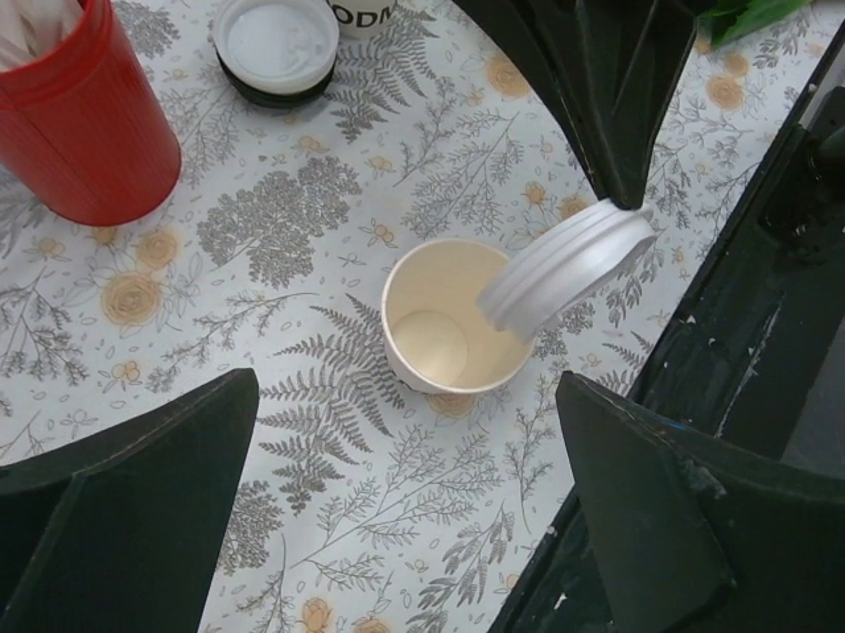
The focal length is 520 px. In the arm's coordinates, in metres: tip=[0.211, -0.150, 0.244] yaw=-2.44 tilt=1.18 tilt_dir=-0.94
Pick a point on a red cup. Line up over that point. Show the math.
Red cup: at (89, 141)
Going straight down, the gripper lands at: (359, 441)
Gap right in the image ≈ -0.166 m
Gap up in the image ≈ 0.157 m
Image right, in the arm's axes = (cos(yaw), sin(yaw)) = (cos(-2.44), sin(-2.44)) = (-0.764, -0.645)
Image up, in the arm's axes = (-sin(yaw), cos(yaw)) = (0.645, -0.764)
Move = gap right × image right + gap up × image up = -0.166 × (-0.764, -0.645) + 0.157 × (0.645, -0.764) = (0.228, -0.013) m
New position = tip + move = (0.211, -0.150) + (0.228, -0.013) = (0.439, -0.163) m
Length of the move = √(0.228² + (-0.013)²) = 0.228 m
Lined up already (within 0.02 m)? 0.228 ≥ 0.02, so no
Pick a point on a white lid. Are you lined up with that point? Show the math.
White lid: at (277, 45)
Going straight down, the gripper lands at: (359, 441)
Gap right in the image ≈ -0.077 m
Gap up in the image ≈ 0.295 m
Image right, in the arm's axes = (cos(yaw), sin(yaw)) = (cos(-2.44), sin(-2.44)) = (-0.764, -0.645)
Image up, in the arm's axes = (-sin(yaw), cos(yaw)) = (0.645, -0.764)
Move = gap right × image right + gap up × image up = -0.077 × (-0.764, -0.645) + 0.295 × (0.645, -0.764) = (0.249, -0.176) m
New position = tip + move = (0.211, -0.150) + (0.249, -0.176) = (0.460, -0.326) m
Length of the move = √(0.249² + (-0.176)²) = 0.305 m
Lined up (within 0.02 m)? 0.305 ≥ 0.02, so no
